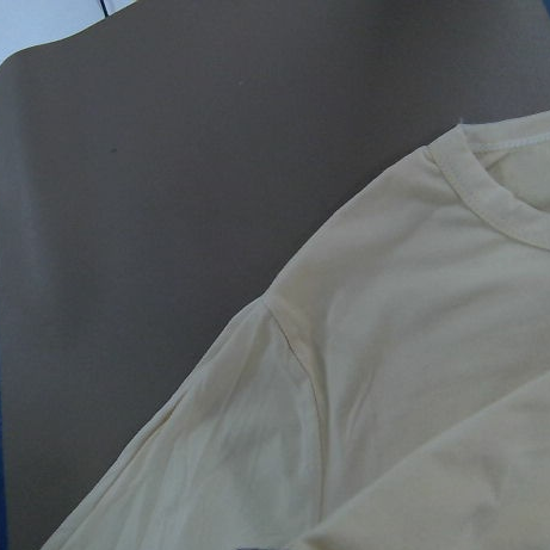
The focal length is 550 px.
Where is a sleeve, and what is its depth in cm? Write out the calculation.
Position in the image: (218, 477)
Opposite edges: (139, 431), (275, 544)
Span in pixels = √((275 - 139)² + (544 - 431)²) = 177 px
Physical span ≈ 10.1 cm
Depth = focal length × physical span / span in pixels = 550 × 10.1 / 177 = 31.4 cm
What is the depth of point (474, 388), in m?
0.265
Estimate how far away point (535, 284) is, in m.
0.265
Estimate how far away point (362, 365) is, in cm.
28.9
